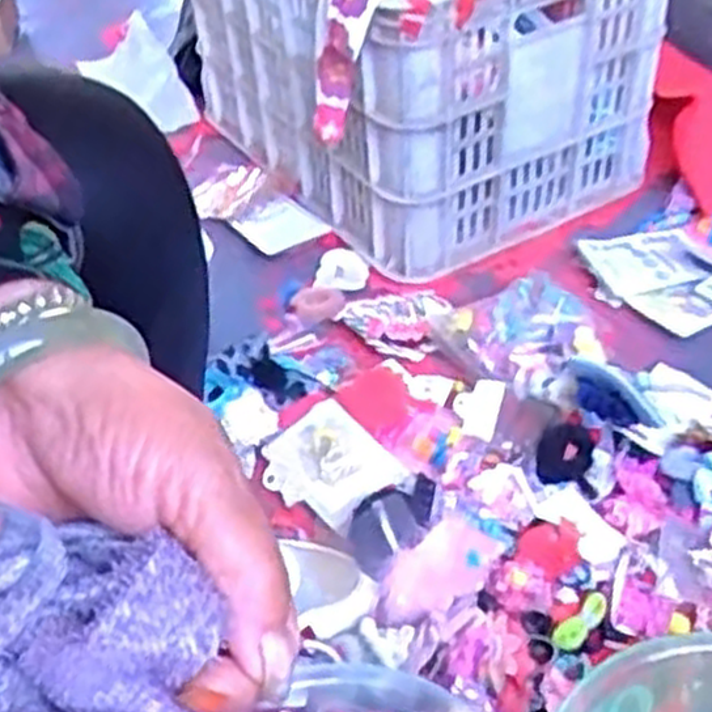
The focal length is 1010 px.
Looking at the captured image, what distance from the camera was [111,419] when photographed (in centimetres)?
25.6

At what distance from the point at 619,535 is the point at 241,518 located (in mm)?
575

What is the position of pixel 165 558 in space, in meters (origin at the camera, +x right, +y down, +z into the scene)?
(-0.046, 0.049, 0.242)

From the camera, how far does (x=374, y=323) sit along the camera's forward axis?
0.97 m

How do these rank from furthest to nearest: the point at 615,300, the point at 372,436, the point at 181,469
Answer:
the point at 615,300
the point at 372,436
the point at 181,469

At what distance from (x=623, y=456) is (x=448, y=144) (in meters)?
0.35

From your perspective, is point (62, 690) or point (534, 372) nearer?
point (62, 690)

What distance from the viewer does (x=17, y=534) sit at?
0.24m

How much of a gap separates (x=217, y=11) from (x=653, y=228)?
0.57m

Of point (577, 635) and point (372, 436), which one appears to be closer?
point (577, 635)

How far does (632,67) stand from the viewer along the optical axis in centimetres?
106.1

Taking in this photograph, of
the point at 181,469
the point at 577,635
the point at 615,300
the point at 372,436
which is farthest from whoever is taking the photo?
the point at 615,300

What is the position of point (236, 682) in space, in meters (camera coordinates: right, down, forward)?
(-0.030, 0.081, 0.251)

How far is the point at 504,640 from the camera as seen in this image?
682 mm

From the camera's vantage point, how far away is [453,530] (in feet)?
2.51

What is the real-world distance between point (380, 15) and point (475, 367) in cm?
32.1

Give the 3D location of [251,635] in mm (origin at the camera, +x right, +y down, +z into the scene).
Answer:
(-26, 69, 250)

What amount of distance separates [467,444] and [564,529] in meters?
0.12

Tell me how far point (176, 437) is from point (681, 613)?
57.8 cm

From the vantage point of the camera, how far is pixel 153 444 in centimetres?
25.4

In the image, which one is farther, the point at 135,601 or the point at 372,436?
the point at 372,436

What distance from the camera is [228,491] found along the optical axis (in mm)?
258

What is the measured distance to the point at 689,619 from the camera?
736 millimetres
